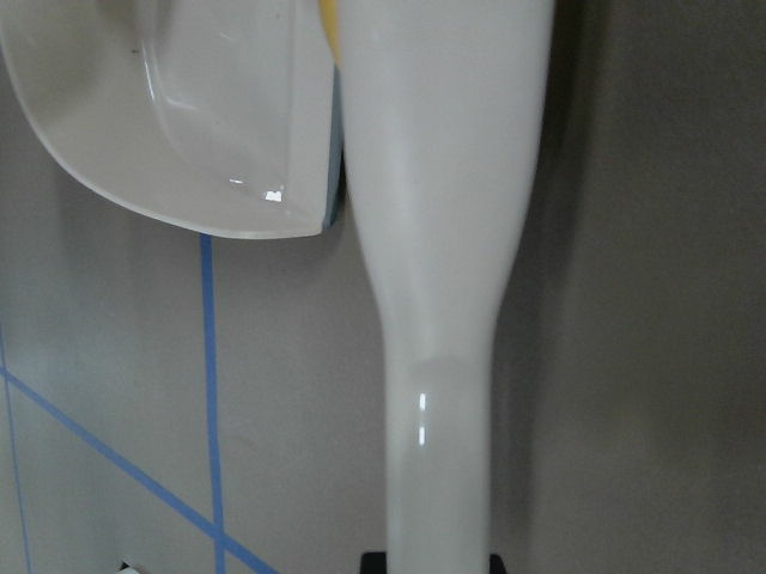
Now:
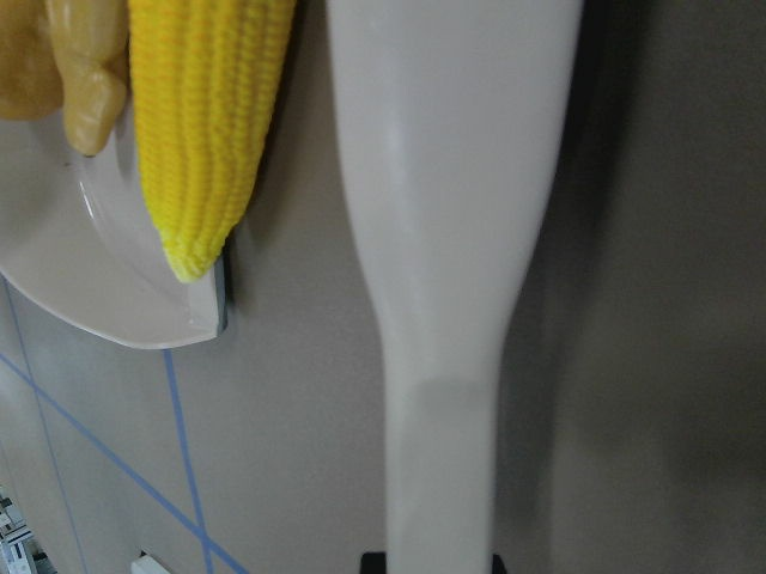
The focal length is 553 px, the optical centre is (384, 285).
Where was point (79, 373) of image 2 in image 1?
[74, 349]
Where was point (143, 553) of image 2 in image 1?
[124, 565]
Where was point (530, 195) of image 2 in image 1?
moved
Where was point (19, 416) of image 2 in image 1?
out of view
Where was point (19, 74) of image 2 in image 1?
out of view
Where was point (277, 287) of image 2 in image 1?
hidden
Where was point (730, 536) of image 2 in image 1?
out of view
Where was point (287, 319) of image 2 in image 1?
hidden
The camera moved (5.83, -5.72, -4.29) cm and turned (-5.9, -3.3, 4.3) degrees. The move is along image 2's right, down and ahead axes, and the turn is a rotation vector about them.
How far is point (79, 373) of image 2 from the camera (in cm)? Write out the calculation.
In image 1: (74, 349)
Lens distortion: small
Without the rotation = (74, 349) rotated by (5.9, 3.3, -4.3) degrees = (120, 312)
Shift in y = 312 - 373 = -61 px
Pixels from centre = 312 - 285 = 27 px
Depth = (focal length * move down - pixels from centre * move ahead) / shift = (553 * (-5.72) - 27 * (-4.29)) / (-61) = (-3163.16 - (-115.83)) / (-61) = -3047.33 / (-61) = 50.0 cm
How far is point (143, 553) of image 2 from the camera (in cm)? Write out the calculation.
In image 1: (124, 565)
Lens distortion: small
Without the rotation = (124, 565) rotated by (5.9, 3.3, -4.3) degrees = (191, 507)
Shift in x = 191 - 143 = 48 px
Pixels from centre = 191 - 384 = -193 px
Depth = (focal length * move right - pixels from centre * move ahead) / shift = (553 * 5.83 - (-193) * (-4.29)) / 48 = (3223.99 - 827.97) / 48 = 2396.02 / 48 = 49.9 cm
